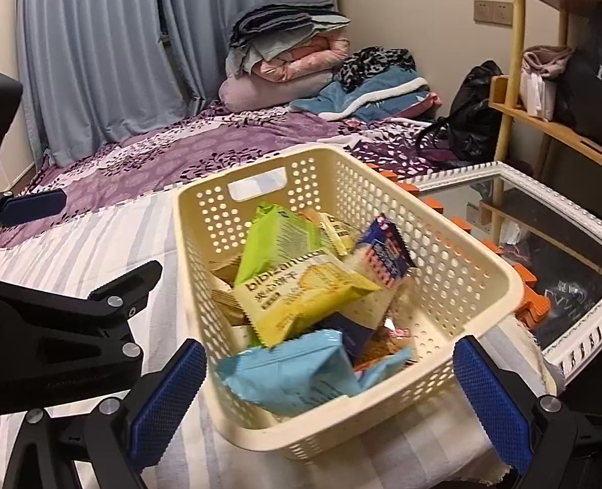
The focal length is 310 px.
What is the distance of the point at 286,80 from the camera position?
4.240ft

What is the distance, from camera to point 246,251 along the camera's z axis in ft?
0.82

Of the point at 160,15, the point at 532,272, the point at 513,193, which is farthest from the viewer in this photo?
the point at 160,15

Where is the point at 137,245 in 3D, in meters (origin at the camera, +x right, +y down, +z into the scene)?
(-0.259, 0.001, 0.440)

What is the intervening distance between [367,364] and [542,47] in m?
0.70

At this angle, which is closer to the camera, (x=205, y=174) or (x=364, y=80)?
(x=205, y=174)

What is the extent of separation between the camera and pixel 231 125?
4.052 ft

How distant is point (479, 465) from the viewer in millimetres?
160

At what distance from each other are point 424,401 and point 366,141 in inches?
31.41

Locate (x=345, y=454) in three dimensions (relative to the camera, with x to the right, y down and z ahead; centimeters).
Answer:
(2.8, 14.6, 17.8)

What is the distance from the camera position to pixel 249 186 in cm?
36.0

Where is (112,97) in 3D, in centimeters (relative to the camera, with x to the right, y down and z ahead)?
(-102.0, -78.0, 128.7)

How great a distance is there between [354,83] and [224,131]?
57.0 cm

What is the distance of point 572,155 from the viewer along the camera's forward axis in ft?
1.89

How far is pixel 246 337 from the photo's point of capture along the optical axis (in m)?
0.28

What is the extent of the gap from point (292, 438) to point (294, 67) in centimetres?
144.9

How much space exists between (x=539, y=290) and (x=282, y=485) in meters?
0.33

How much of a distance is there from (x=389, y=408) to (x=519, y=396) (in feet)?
0.43

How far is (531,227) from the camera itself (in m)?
0.37

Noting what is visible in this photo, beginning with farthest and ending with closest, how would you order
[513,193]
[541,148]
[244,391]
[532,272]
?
[541,148] → [513,193] → [532,272] → [244,391]

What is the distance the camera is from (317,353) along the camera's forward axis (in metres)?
0.13

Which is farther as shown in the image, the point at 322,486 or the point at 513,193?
the point at 513,193

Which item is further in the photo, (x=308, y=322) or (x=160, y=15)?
(x=160, y=15)
